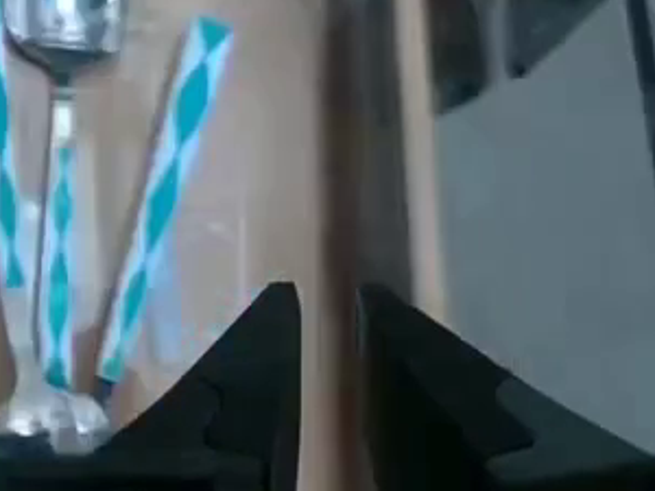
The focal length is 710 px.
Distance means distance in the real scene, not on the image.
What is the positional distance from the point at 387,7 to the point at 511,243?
1.178 meters

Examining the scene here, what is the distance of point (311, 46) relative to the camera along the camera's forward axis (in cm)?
25.6

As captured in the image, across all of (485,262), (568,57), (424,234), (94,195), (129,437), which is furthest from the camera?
(568,57)

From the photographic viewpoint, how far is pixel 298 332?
3.55 inches

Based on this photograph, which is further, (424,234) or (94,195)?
(424,234)

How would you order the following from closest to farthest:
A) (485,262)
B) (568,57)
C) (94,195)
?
1. (94,195)
2. (485,262)
3. (568,57)

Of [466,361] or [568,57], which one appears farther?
[568,57]

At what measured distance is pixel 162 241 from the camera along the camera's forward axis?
0.684 ft

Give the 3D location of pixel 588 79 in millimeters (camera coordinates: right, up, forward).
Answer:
(562, 363, 1568)

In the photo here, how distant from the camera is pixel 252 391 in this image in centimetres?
7.1

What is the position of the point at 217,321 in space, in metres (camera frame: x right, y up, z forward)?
(-0.036, -0.024, 0.224)

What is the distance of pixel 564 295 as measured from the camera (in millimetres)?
1431

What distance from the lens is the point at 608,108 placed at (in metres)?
1.580

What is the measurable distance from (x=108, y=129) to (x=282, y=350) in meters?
0.151

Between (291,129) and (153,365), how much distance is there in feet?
0.308

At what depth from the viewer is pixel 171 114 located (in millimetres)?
214

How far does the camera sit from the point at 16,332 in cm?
18.3

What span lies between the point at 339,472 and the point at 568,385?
1257mm

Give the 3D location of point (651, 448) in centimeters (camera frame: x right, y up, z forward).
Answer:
(62.9, -39.4, 147.3)

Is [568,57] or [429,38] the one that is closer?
[429,38]

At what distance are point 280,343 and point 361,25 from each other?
0.199m

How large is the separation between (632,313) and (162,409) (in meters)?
1.578

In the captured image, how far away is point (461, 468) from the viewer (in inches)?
2.55
